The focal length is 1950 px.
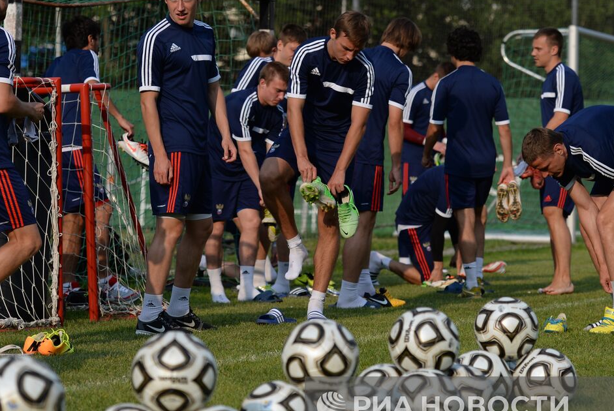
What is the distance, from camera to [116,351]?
11.6 meters

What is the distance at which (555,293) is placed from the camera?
18.7 m

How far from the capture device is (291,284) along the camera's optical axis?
1909 centimetres

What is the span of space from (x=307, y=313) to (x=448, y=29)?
28.1 metres

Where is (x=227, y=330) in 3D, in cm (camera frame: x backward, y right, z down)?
(-1337, -55, 86)

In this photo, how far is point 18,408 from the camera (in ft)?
20.4

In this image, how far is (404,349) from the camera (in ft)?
28.3

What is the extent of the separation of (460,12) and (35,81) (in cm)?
3059

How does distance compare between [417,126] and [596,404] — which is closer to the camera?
[596,404]

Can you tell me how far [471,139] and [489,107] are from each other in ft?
1.44

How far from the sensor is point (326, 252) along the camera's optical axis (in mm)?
13905

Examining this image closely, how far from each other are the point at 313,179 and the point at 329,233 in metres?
0.53

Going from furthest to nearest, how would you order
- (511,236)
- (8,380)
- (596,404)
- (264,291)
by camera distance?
(511,236) > (264,291) > (596,404) > (8,380)

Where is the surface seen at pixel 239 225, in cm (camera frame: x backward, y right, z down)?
(-1815, -63, 19)

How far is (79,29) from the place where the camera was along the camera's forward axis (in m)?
17.3

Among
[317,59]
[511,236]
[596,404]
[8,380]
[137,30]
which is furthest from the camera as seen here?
[511,236]

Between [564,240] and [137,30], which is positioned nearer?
[564,240]

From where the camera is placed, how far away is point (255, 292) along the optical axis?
17683 mm

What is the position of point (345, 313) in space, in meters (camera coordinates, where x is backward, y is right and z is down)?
(-15.43, 0.31, 0.86)

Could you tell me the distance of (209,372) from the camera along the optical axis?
705 cm

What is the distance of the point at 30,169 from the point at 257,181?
253 cm

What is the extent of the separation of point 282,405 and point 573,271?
17.3 metres
